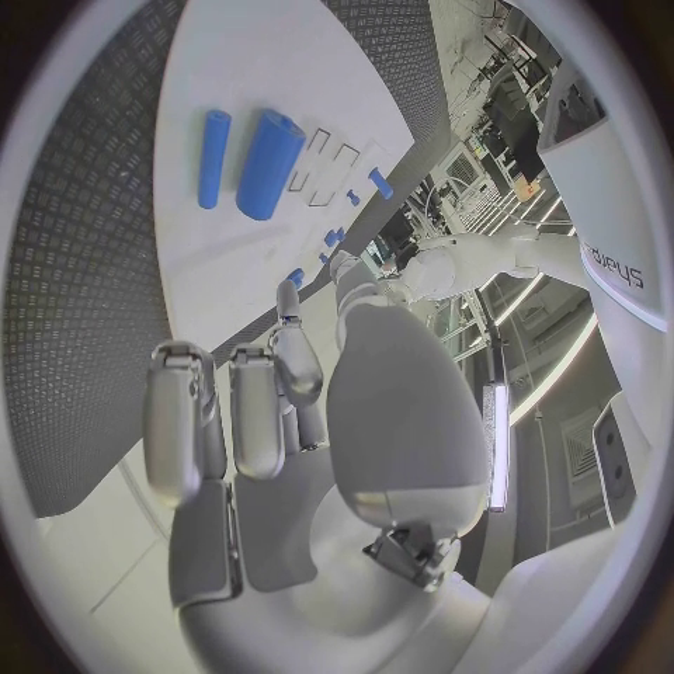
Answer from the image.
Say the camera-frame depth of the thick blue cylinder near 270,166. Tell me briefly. 0.101 metres or so.
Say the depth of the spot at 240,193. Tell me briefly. 0.115 metres or so.
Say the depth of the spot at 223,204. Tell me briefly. 0.126 metres or so.
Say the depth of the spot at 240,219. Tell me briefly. 0.154 metres or so.
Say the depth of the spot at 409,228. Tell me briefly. 1.658 metres or so.
